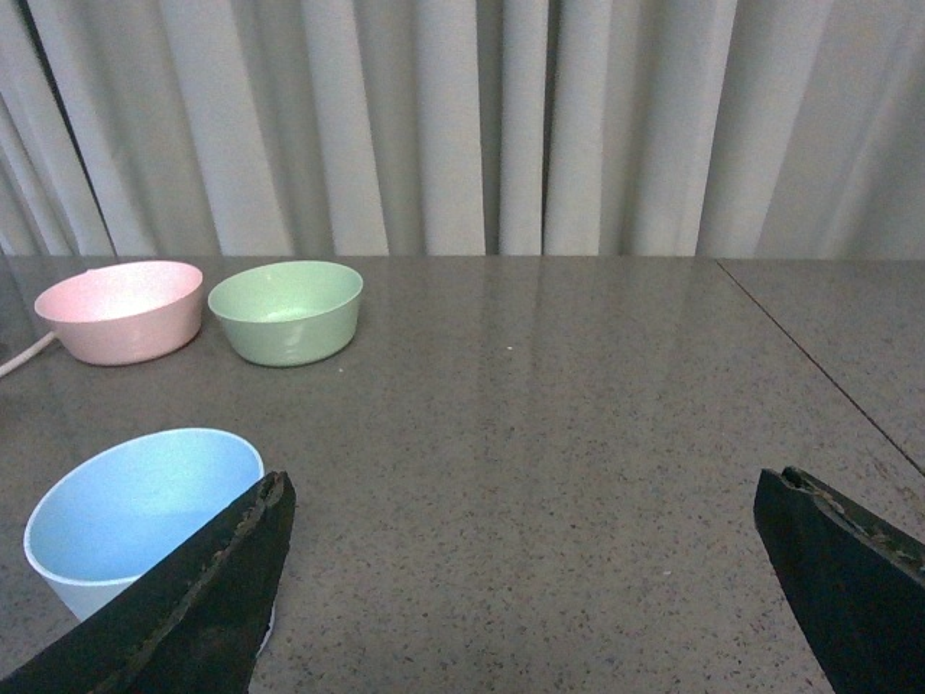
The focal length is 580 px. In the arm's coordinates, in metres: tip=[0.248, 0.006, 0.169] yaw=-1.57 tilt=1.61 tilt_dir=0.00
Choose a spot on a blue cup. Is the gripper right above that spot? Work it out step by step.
Blue cup: pixel (138, 513)
Going straight down, the gripper lands: below the picture
Gap right in the picture ≈ -0.150 m
Gap up in the picture ≈ 0.105 m
Picture right, in the arm's axes = (cos(yaw), sin(yaw)) = (cos(-1.57), sin(-1.57)) = (0.001, -1.000)
Picture up, in the arm's axes = (-sin(yaw), cos(yaw)) = (1.000, 0.001)
Move = gap right × picture right + gap up × picture up = -0.150 × (0.001, -1.000) + 0.105 × (1.000, 0.001) = (0.105, 0.150) m
Goal = tip + move = (0.248, 0.006) + (0.105, 0.150) = (0.353, 0.156) m
Length of the move = √(0.105² + 0.150²) = 0.183 m
Lined up (within 0.02 m)? 0.183 ≥ 0.02, so no
